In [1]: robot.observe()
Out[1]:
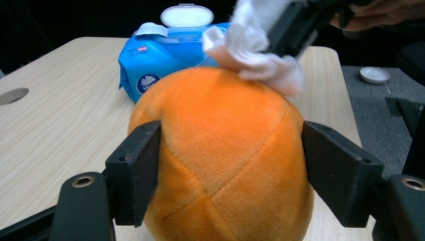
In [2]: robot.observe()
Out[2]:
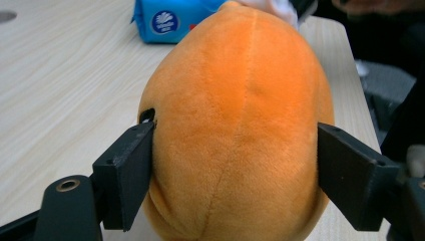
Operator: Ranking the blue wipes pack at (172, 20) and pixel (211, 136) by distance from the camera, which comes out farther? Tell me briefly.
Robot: Probably the blue wipes pack at (172, 20).
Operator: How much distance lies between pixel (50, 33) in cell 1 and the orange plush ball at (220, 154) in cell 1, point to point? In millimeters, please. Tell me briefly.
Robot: About 1578 mm.
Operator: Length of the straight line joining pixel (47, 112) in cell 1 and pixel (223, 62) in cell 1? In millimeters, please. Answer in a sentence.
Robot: It comes to 331 mm.
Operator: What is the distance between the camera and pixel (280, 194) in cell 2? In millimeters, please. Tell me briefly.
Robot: Around 67 mm.
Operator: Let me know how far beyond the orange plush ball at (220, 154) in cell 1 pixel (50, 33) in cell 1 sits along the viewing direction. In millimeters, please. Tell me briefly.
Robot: 1164 mm, approximately.
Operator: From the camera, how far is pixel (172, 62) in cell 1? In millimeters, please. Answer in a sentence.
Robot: That's 281 mm.
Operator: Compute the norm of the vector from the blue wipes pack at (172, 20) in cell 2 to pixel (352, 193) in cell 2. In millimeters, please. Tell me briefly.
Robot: Around 271 mm.
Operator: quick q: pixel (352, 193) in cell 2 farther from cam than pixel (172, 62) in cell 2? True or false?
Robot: false
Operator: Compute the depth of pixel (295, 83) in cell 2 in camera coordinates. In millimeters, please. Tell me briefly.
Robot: About 80 mm from the camera.
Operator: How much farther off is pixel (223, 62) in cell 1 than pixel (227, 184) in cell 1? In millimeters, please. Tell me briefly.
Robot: by 25 mm
